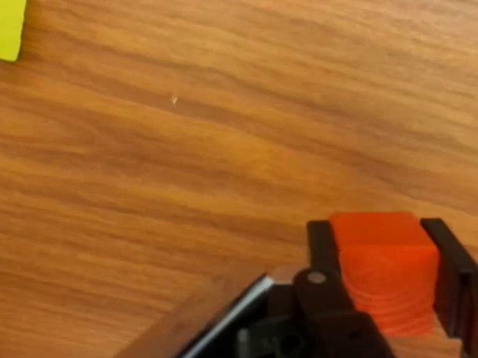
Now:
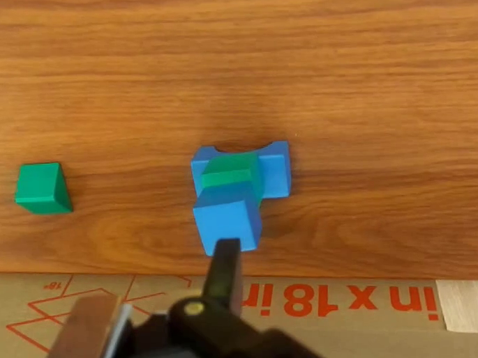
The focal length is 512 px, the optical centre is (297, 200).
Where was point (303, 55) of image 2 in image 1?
[25, 247]
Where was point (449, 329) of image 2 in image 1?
out of view
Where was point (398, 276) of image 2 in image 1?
out of view
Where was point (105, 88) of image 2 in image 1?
out of view
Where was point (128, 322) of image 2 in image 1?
on the gripper
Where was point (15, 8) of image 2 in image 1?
out of view
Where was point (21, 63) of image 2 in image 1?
out of view
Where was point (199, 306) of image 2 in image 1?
on the gripper
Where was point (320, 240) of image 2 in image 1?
out of view
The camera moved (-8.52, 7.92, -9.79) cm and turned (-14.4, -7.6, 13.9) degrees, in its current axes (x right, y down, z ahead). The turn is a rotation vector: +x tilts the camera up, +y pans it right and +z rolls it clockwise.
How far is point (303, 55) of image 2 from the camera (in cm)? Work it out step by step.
Same point in image 1: (25, 247)
Lens distortion: small
With the camera's turn undone = (25, 247) rotated by (14.4, 7.6, -13.9) degrees = (110, 172)
Shift in x = 110 - 303 = -193 px
Pixels from centre = 110 - 297 = -187 px
Depth = (focal length * move right - pixels from centre * move ahead) / shift = (512 * (-8.52) - (-187) * (-9.79)) / (-193) = (-4362.24 - 1830.73) / (-193) = -6192.97 / (-193) = 32.1 cm
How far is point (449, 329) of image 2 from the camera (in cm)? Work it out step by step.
Same point in image 1: out of view, so can't triangulate
Depth by eye ≈ 35.5 cm
